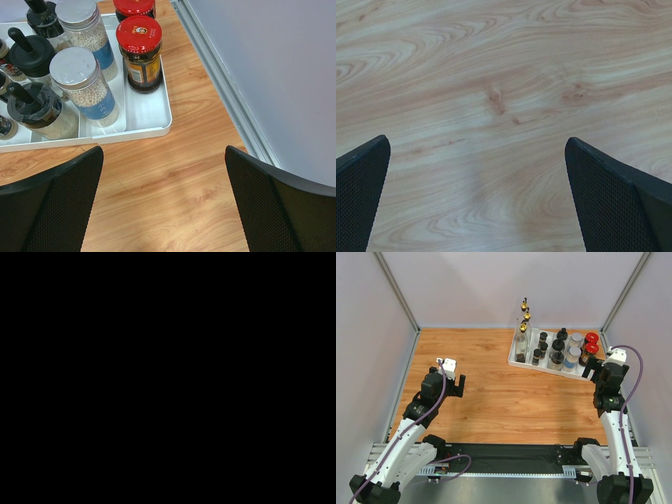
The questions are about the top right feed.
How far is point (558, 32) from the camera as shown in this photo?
0.355 metres

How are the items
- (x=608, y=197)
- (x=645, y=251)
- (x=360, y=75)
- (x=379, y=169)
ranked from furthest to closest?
1. (x=360, y=75)
2. (x=379, y=169)
3. (x=608, y=197)
4. (x=645, y=251)

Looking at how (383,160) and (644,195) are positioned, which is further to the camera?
(383,160)

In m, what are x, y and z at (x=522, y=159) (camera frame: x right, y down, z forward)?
(0.018, 0.035, 0.333)

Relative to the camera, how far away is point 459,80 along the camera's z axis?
1.155 ft

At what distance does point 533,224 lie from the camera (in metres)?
0.321

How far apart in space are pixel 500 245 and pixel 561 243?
0.061m

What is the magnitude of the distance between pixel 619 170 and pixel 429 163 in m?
0.263

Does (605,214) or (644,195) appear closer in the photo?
(644,195)

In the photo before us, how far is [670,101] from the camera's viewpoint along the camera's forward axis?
0.334 metres

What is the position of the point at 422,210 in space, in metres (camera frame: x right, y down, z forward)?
(-0.087, 0.090, 0.329)

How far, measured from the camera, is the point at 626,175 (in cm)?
10.0

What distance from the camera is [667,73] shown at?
13.36 inches

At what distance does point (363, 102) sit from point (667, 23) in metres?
0.361

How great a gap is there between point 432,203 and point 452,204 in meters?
0.022

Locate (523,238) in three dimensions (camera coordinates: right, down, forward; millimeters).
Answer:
(19, 113, 319)

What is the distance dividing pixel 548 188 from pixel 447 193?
10.6cm

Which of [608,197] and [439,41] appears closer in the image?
[608,197]

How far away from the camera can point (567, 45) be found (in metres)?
0.351

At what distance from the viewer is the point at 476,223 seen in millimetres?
324

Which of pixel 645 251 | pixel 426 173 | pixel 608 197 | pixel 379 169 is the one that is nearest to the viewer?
pixel 645 251

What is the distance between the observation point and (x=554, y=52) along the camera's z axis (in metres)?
0.351

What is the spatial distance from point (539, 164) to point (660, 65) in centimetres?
17.0
